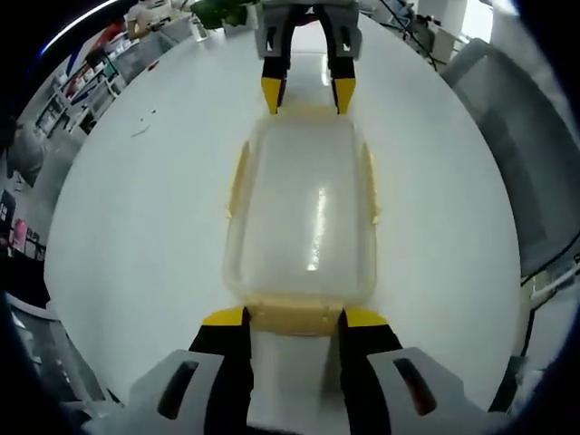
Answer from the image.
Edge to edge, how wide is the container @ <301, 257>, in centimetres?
About 12.1 cm, judging by the image.
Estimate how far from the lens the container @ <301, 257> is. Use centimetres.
Close to 14.2 cm.
